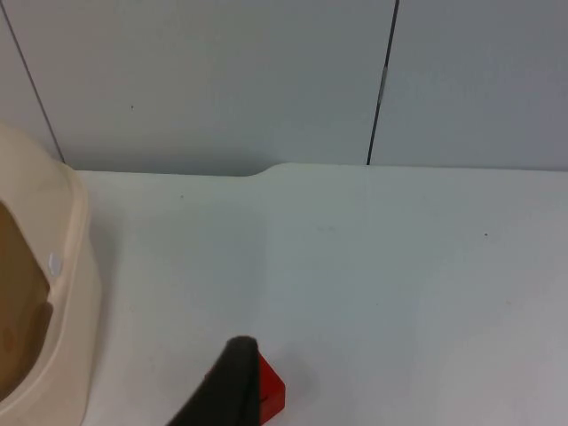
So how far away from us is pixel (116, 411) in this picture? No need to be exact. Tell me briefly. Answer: Pixel (116, 411) lies at roughly 0.48 m from the camera.
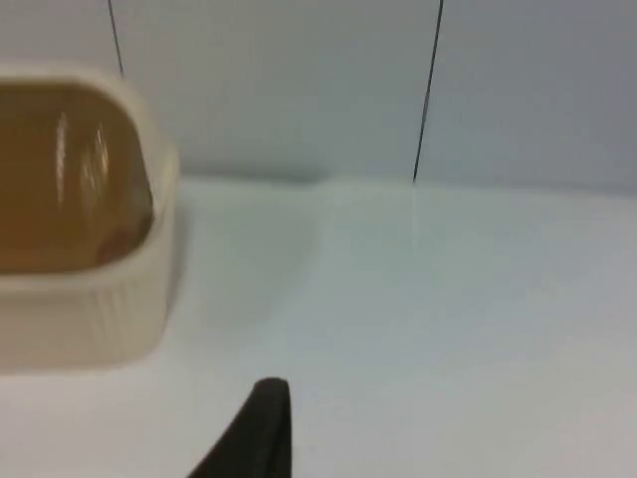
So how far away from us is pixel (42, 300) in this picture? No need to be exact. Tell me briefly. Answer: Pixel (42, 300) lies at roughly 0.49 m from the camera.
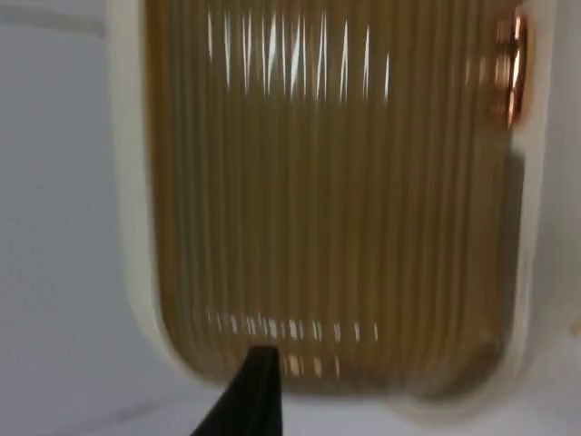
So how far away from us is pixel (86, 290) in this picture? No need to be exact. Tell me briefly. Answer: Pixel (86, 290) lies at roughly 0.58 m from the camera.
